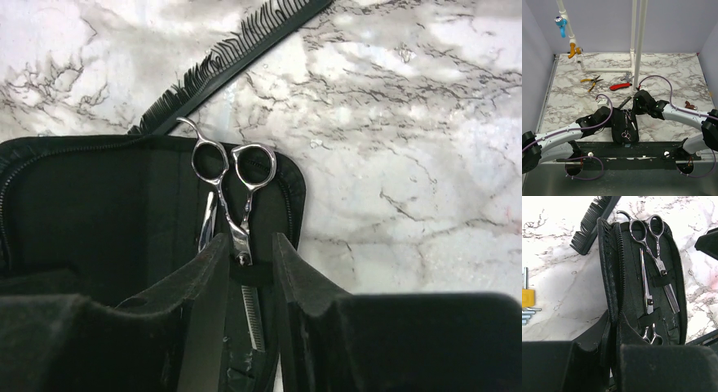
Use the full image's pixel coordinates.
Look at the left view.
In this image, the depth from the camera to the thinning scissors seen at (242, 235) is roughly 21.1 cm.
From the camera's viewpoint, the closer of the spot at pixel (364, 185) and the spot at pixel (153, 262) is the spot at pixel (364, 185).
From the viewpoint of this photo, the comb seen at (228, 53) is 20.1 cm away.
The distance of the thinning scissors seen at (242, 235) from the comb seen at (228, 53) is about 11.6 cm.
